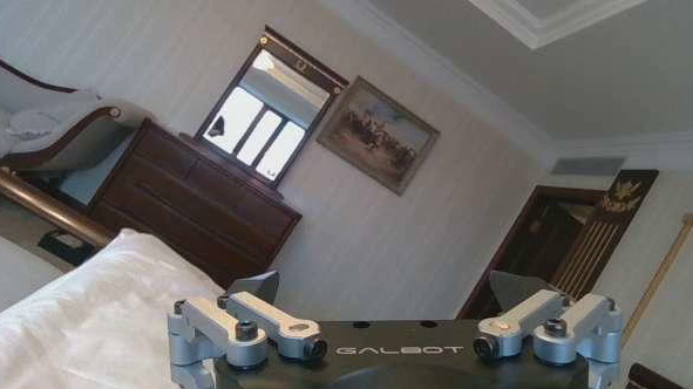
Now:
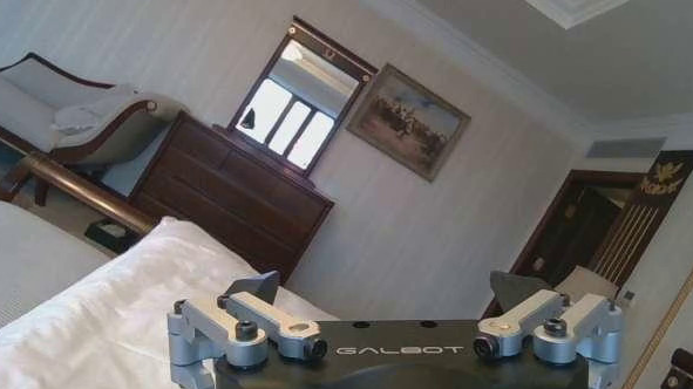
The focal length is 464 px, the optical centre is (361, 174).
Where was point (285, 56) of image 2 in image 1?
[256, 66]
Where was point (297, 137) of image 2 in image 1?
[266, 147]
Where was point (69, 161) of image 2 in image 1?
[24, 167]
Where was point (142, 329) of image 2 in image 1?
[90, 352]
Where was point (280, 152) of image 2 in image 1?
[249, 163]
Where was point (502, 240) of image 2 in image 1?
[469, 254]
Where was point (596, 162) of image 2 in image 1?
[560, 178]
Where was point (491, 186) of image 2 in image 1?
[459, 201]
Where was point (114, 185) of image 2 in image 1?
[72, 193]
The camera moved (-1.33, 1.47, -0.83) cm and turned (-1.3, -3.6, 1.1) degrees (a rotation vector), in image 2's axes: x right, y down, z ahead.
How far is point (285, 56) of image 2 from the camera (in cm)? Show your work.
Match in image 1: (256, 66)
Lens distortion: small
With the camera's turn undone = (256, 66) rotated by (1.3, 3.6, -1.1) degrees = (284, 58)
Shift in y = 58 - 56 = 2 px, too small to triangulate
Depth by eye ≈ 338.8 cm
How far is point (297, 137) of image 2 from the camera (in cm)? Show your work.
Match in image 1: (266, 147)
Lens distortion: small
With the camera's turn undone = (266, 147) rotated by (1.3, 3.6, -1.1) degrees = (295, 138)
Shift in x = 295 - 297 = -2 px, too small to triangulate
Depth by eye ≈ 344.4 cm
